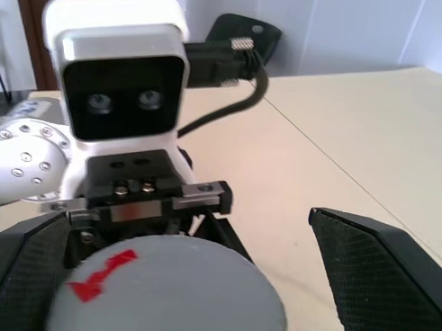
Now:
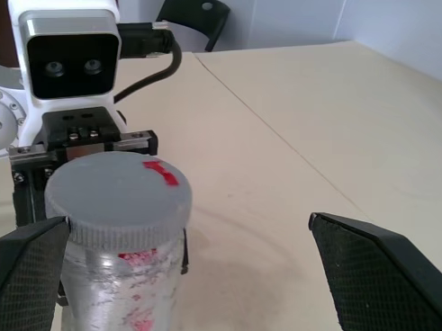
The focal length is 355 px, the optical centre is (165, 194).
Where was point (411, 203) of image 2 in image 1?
out of view
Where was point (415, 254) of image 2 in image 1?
on the gripper
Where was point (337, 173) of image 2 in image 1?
[419, 223]
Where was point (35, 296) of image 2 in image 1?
on the gripper
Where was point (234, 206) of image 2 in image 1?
[301, 258]
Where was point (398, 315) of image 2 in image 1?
on the gripper
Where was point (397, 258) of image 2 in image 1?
on the gripper
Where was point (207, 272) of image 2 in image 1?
out of view
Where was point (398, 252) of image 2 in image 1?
on the gripper
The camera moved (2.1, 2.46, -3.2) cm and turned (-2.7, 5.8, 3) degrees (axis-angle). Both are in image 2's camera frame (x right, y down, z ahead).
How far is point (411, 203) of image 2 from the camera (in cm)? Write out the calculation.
Same point in image 1: out of view, so can't triangulate
Estimated depth ≈ 37.3 cm
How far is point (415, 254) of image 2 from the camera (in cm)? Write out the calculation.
Same point in image 1: it moves with the camera, so can't triangulate
Estimated depth ≈ 7.0 cm
